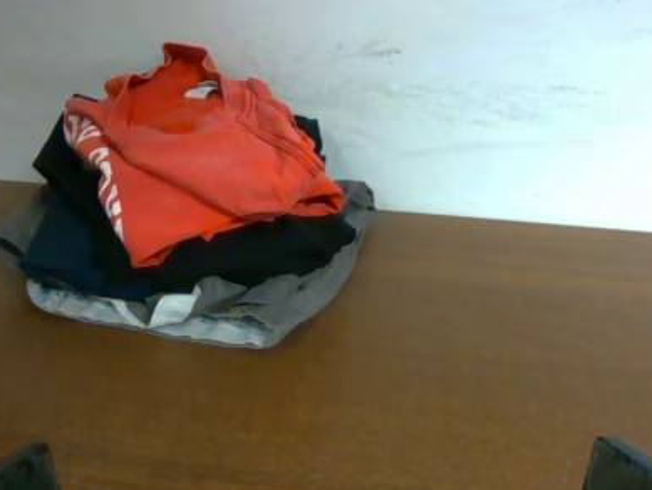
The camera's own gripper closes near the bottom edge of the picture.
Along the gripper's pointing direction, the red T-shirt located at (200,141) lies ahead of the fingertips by 13.1 inches.
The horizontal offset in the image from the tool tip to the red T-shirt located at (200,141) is 3.7 inches to the left.
